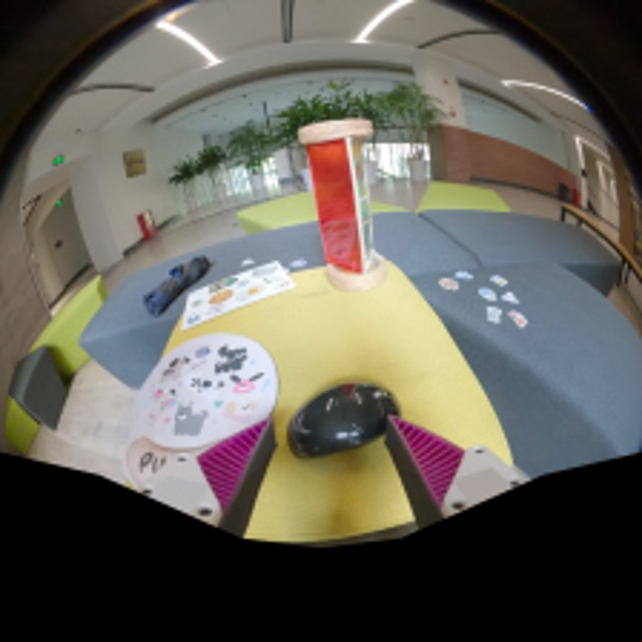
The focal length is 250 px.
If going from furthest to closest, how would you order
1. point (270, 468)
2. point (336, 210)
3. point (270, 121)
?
point (270, 121), point (336, 210), point (270, 468)

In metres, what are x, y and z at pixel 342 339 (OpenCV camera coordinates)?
(0.026, 0.023, 0.307)

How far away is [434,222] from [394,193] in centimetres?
276.5

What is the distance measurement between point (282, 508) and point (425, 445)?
0.444ft

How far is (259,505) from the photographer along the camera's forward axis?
162 mm

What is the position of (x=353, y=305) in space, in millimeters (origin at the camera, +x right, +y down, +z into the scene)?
(47, -22, 359)

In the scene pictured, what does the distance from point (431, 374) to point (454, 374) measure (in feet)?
0.088

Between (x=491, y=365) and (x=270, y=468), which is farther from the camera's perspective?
(x=491, y=365)

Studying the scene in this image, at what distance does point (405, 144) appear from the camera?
11.808 ft

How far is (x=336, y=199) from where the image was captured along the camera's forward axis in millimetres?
320

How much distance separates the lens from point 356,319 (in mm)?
332

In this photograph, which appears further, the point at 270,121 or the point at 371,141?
the point at 270,121

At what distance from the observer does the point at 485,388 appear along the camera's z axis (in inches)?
14.26

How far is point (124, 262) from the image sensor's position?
122.55 inches

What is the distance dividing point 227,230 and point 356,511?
303.3 cm

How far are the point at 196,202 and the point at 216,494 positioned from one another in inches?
261.50

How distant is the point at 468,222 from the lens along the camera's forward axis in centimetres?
72.6

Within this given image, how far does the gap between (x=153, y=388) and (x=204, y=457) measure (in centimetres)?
26.0

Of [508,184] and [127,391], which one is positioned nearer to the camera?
[127,391]

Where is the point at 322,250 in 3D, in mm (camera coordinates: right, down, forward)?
(3, -181, 637)

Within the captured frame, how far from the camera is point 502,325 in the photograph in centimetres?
33.3

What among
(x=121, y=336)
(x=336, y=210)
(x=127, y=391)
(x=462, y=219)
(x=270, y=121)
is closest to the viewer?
(x=336, y=210)

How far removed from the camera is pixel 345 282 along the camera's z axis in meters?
0.383
